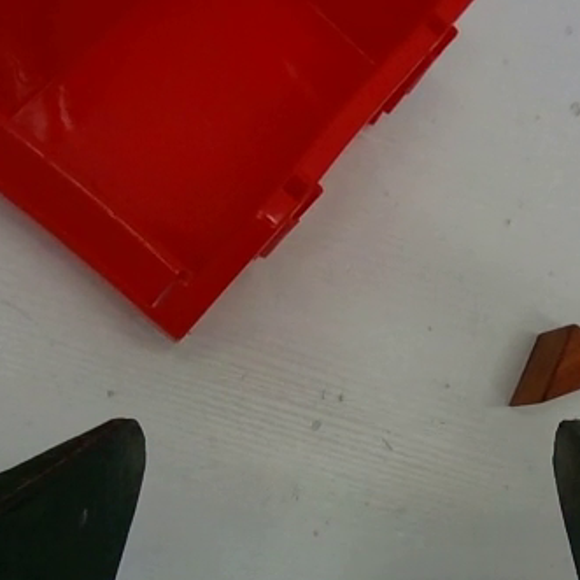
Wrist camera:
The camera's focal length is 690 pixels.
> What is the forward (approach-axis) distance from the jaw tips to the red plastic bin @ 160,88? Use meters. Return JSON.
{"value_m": 0.197}
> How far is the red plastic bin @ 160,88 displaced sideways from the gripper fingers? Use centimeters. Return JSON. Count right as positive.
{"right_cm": -8.4}
